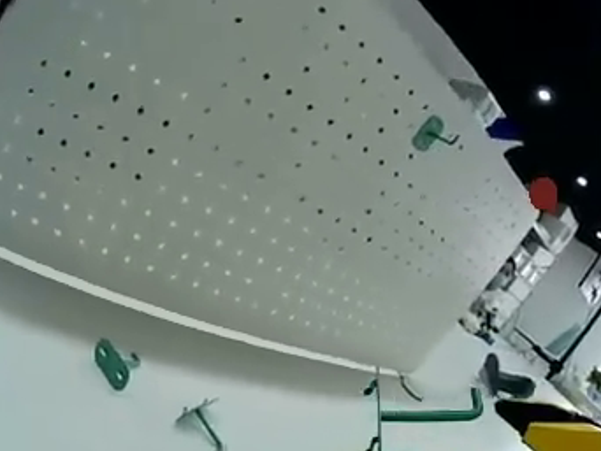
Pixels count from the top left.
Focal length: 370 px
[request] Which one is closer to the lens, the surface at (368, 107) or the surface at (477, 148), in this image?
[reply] surface at (368, 107)
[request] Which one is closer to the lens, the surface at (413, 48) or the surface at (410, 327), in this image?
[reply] surface at (413, 48)
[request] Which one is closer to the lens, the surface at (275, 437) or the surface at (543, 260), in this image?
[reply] surface at (275, 437)
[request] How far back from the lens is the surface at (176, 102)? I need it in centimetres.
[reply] 29.1
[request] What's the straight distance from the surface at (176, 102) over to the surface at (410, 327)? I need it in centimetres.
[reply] 44.4
